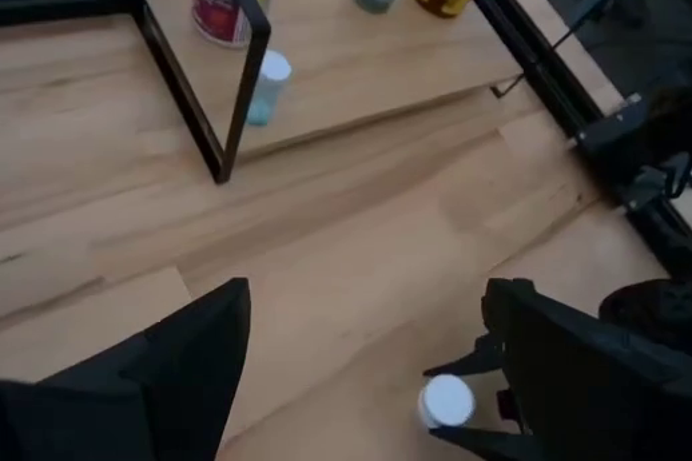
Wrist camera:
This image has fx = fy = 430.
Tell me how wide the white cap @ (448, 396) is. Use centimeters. 4 cm
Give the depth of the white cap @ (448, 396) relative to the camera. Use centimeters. 31 cm
